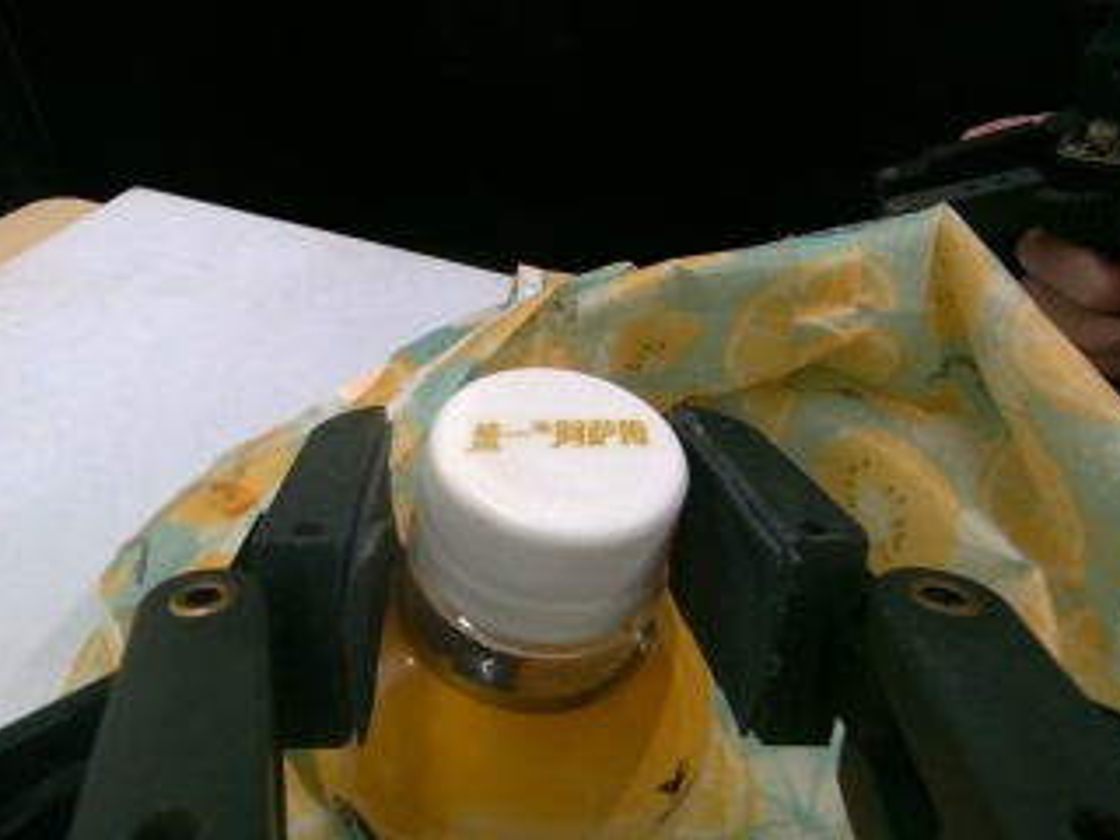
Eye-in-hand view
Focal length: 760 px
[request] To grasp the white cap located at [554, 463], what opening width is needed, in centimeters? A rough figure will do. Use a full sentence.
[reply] To fit around the white cap located at [554, 463], the fingers should spread 2 cm.
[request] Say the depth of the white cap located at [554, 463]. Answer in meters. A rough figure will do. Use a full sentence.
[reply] The estimated depth of the white cap located at [554, 463] from the camera is 0.07 m.
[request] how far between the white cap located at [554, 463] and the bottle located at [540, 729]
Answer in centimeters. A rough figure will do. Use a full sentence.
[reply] The segment joining the white cap located at [554, 463] and the bottle located at [540, 729] has a length of 3 cm.
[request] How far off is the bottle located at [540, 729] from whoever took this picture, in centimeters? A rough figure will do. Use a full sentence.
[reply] The estimated depth of the bottle located at [540, 729] from the camera is 8 cm.
